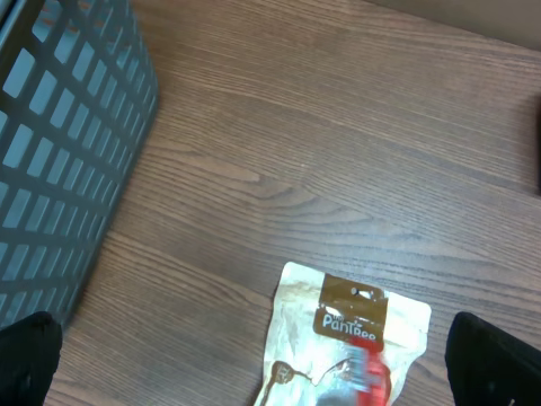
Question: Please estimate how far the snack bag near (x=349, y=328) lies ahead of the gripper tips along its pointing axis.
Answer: That'd be 201 mm.

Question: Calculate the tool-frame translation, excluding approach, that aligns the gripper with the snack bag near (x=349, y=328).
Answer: It's 102 mm right and 199 mm down in the gripper's frame.

